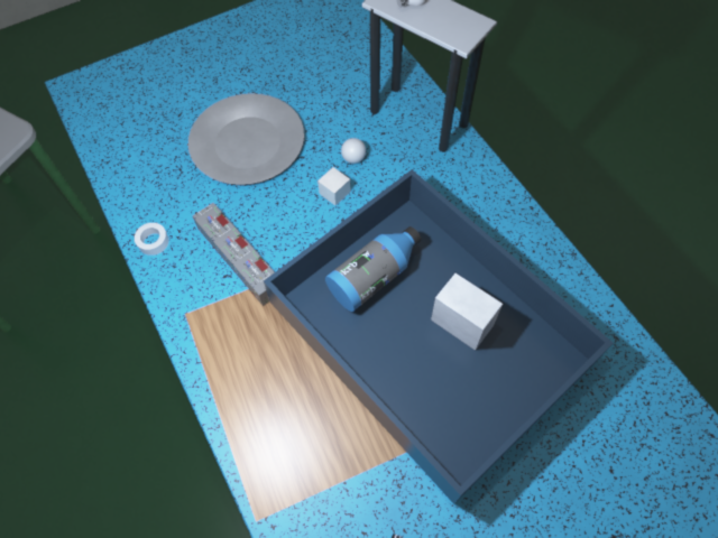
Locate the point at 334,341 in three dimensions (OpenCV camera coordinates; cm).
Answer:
(-3.6, 10.9, 96.0)

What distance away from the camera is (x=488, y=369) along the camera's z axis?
3.068 ft

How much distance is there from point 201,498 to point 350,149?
3.313ft

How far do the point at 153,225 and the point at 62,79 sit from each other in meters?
0.419

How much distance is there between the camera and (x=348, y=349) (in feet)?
3.130

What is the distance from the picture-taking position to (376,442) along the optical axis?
89.1 centimetres

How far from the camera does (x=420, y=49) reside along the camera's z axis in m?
2.323

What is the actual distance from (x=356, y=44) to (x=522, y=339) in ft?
2.215

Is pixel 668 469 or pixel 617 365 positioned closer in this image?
pixel 668 469

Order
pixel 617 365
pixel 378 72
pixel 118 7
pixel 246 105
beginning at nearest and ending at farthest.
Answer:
pixel 617 365
pixel 378 72
pixel 246 105
pixel 118 7

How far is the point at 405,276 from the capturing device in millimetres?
1010

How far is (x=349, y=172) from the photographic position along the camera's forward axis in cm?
111.2

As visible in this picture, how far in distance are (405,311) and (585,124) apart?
4.789ft

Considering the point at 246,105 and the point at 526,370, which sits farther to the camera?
the point at 246,105

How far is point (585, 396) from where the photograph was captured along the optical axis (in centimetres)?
91.7

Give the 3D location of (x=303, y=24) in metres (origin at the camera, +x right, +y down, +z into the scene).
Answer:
(-0.112, -0.495, 1.288)

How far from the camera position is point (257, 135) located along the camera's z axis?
1150 millimetres

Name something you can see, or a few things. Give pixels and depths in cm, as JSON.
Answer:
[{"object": "ball", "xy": [353, 150], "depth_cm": 108.6}, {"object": "block", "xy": [334, 186], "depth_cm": 105.2}, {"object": "box", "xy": [466, 311], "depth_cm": 89.3}]
